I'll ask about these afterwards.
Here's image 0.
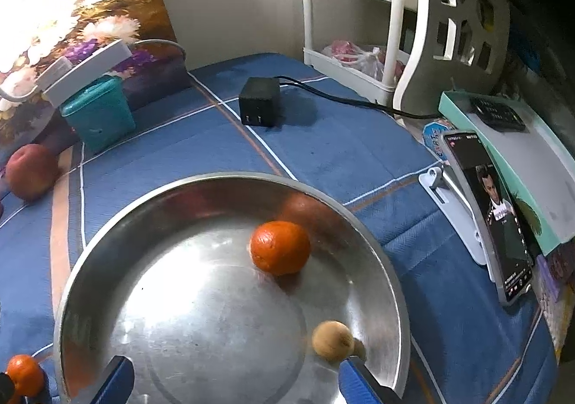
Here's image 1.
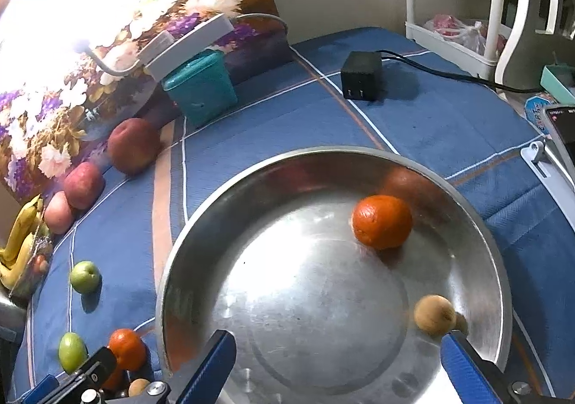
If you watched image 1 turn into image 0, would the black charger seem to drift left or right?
left

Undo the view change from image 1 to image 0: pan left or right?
left

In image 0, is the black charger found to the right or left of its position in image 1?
left

